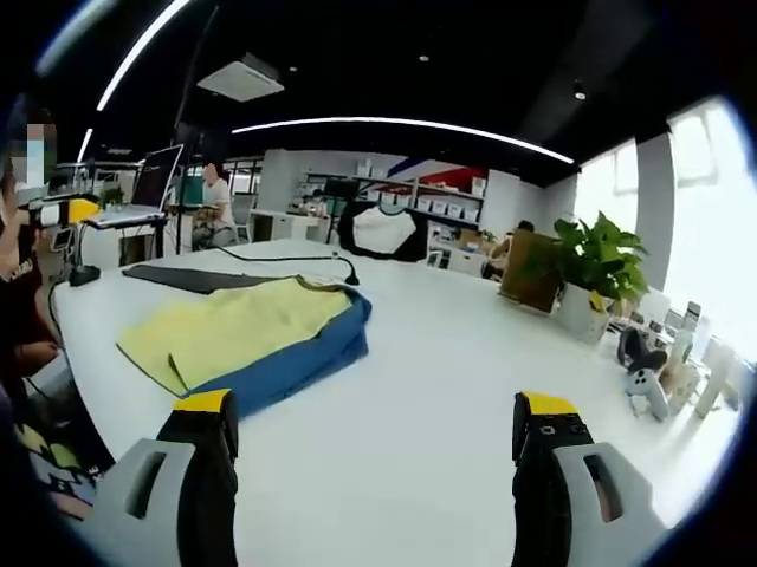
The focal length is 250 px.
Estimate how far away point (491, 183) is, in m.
4.55
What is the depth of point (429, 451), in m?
0.17
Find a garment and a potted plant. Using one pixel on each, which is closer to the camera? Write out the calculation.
Garment: pixel (414, 248), depth ≈ 119.8 cm
Potted plant: pixel (587, 277), depth ≈ 48.8 cm
Compare the depths: 48.8 < 119.8
Closer: potted plant
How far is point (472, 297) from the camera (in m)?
0.73
